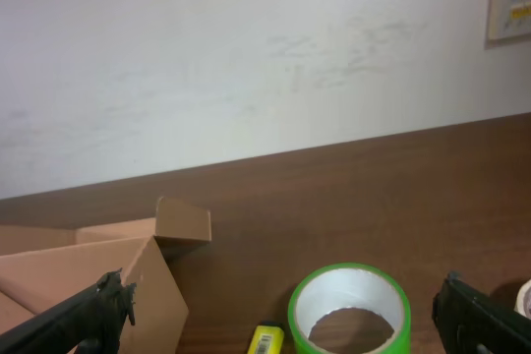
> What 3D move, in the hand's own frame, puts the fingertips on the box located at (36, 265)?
Left: 231mm; down: 127mm; forward: 161mm
